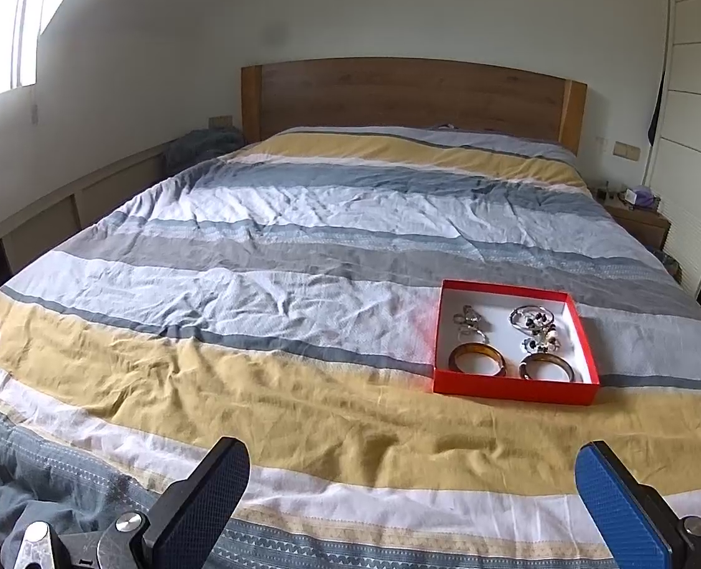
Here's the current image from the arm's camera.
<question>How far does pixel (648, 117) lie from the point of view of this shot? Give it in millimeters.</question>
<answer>Approximately 1539mm.</answer>
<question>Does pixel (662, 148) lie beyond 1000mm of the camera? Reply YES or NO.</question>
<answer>YES.</answer>
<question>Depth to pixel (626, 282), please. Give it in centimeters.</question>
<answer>Approximately 66.2cm.</answer>
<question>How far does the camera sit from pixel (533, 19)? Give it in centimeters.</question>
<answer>Approximately 149.5cm.</answer>
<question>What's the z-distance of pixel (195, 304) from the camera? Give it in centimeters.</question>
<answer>Approximately 61.1cm.</answer>
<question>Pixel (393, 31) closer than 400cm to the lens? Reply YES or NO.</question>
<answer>YES.</answer>
